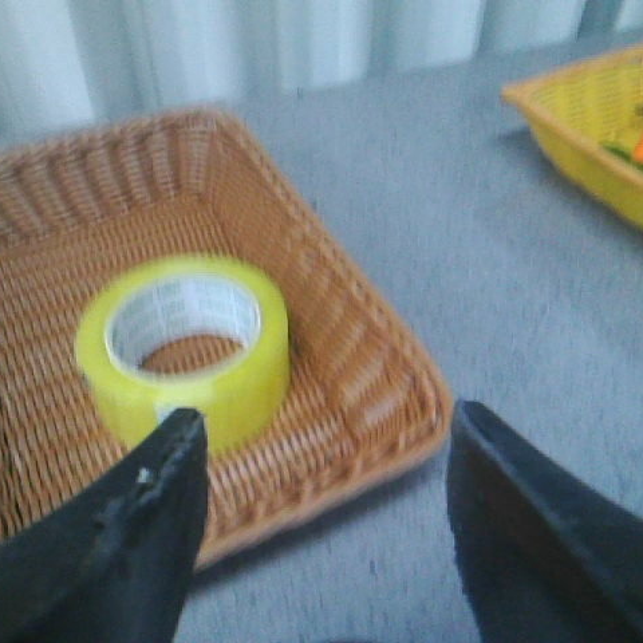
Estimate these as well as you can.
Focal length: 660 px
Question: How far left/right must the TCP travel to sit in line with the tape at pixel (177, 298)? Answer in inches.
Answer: 3.1 to the left

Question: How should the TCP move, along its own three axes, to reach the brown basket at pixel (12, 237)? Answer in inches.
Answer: 8.3 to the left, 2.1 down, 13.8 forward

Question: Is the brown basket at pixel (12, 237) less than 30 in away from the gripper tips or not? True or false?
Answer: true

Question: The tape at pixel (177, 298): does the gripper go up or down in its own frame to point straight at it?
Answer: down

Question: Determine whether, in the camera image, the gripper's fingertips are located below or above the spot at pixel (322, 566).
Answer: above

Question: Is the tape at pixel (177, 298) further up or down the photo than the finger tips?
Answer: up

